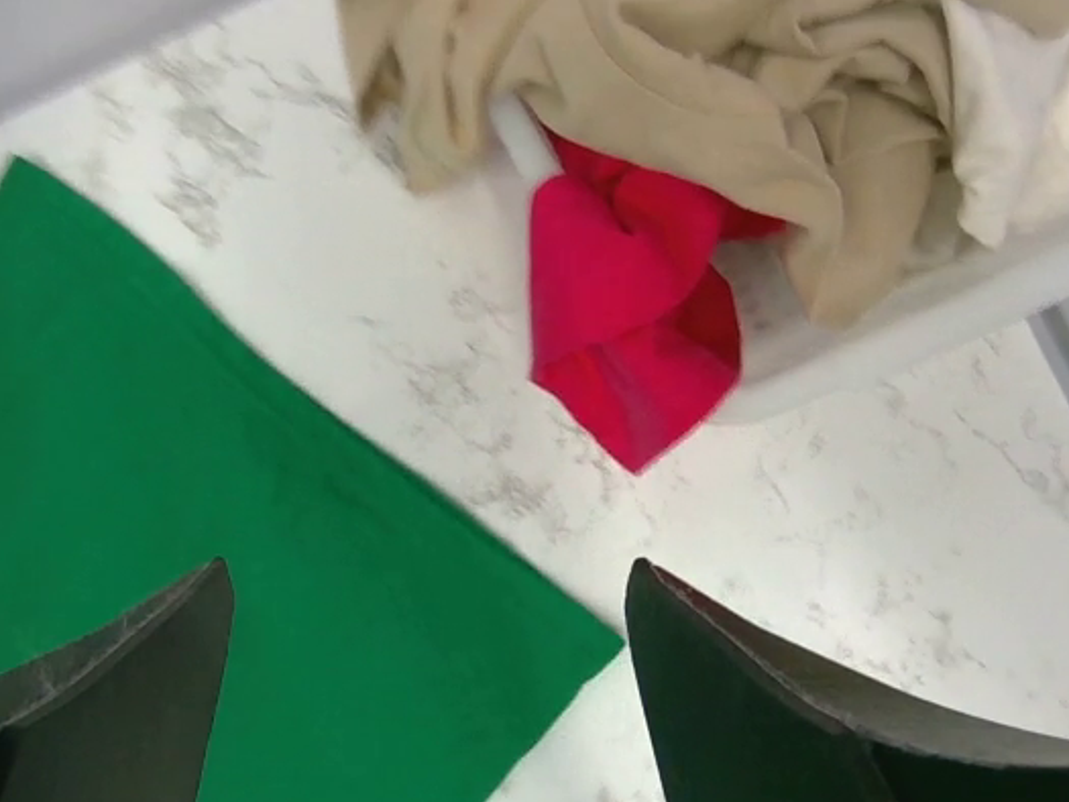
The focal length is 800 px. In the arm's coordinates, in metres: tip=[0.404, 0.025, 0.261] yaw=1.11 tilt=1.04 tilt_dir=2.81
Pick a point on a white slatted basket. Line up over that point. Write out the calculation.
White slatted basket: at (929, 310)
Spot straight below the gripper: (535, 596)
Offset right in the image ≈ 0.149 m
Offset up in the image ≈ 0.098 m
Image right, in the arm's axes = (cos(yaw), sin(yaw)) = (cos(1.11), sin(1.11)) = (0.445, 0.896)
Image up, in the arm's axes = (-sin(yaw), cos(yaw)) = (-0.896, 0.445)
Move = offset right · image right + offset up · image up = 0.149 · (0.445, 0.896) + 0.098 · (-0.896, 0.445) = (-0.022, 0.177) m
New position = tip + move = (0.404, 0.025) + (-0.022, 0.177) = (0.382, 0.202) m
Length of the move = √((-0.022)² + 0.177²) = 0.178 m
Already lined up (within 0.02 m)? 0.178 ≥ 0.02, so no
